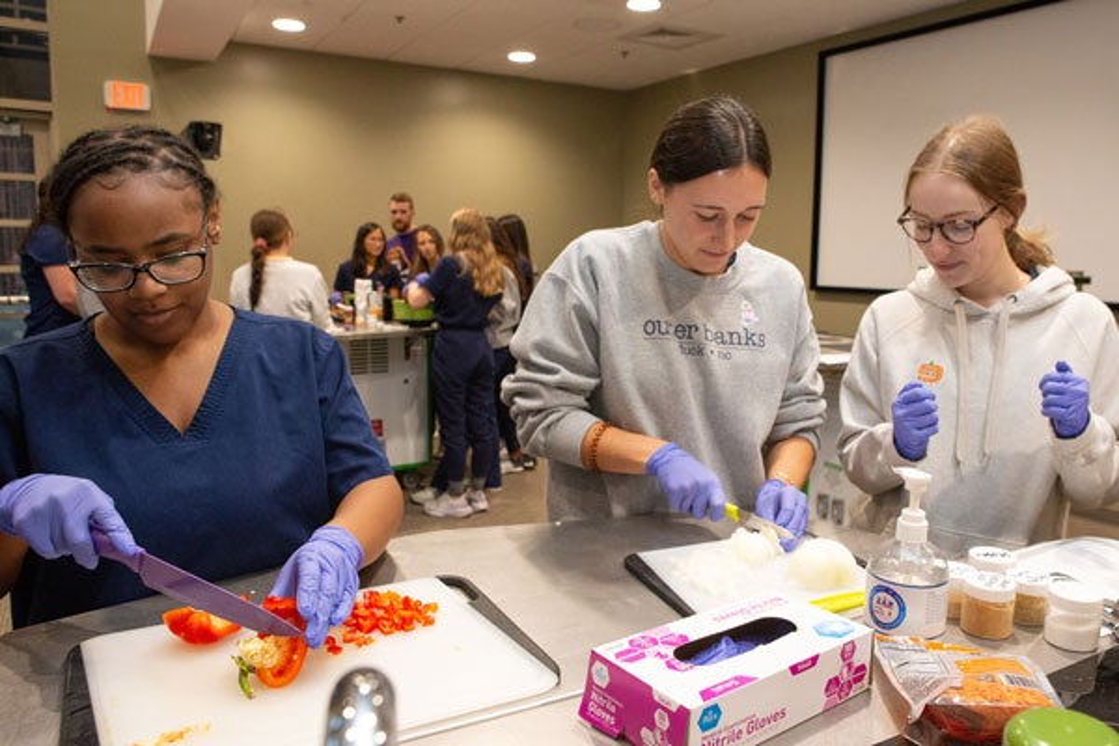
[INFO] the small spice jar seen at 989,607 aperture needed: 2.2 inches
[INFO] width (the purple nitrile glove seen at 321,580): 3.3 inches
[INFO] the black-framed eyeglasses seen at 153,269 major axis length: 5.6 inches
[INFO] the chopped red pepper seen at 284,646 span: 3.4 inches
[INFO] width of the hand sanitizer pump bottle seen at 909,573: 3.3 inches
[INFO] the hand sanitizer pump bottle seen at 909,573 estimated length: 6.9 inches
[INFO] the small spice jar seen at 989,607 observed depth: 46.6 inches
